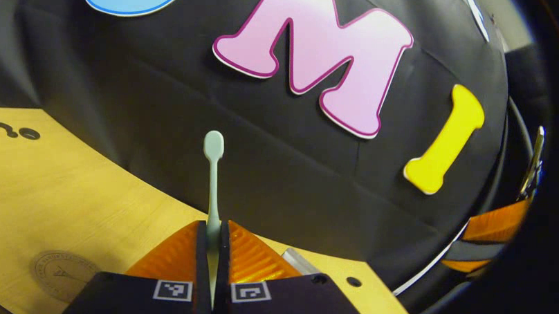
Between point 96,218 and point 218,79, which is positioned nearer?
point 96,218

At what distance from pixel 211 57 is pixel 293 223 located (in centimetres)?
41.7

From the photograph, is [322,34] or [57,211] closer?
[57,211]

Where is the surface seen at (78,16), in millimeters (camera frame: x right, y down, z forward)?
(-417, -345, 232)

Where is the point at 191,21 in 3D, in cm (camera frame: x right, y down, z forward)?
(-14.1, -27.5, 30.1)

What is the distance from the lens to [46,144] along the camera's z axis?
261mm

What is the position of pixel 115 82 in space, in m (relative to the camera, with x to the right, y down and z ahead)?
(-0.317, -0.162, 0.322)

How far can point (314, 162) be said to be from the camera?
1.422 feet

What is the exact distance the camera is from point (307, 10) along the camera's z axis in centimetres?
32.9

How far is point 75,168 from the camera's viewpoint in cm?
28.9

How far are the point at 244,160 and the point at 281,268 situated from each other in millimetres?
329

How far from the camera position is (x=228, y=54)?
0.334 m

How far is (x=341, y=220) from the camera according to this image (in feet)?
1.615

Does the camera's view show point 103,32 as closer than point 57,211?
No

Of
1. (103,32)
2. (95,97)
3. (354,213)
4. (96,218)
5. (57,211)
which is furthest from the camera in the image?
(354,213)

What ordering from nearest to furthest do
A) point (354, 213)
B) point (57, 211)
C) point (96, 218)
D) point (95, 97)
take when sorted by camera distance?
point (57, 211), point (96, 218), point (95, 97), point (354, 213)

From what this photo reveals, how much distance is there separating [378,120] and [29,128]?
0.768 metres

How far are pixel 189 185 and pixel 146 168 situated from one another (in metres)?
0.104

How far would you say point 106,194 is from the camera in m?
0.301

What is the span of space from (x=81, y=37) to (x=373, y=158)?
70.6cm

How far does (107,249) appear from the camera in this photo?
20.8cm

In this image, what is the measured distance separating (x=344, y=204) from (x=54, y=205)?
0.541m

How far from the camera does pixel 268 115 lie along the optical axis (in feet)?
1.273
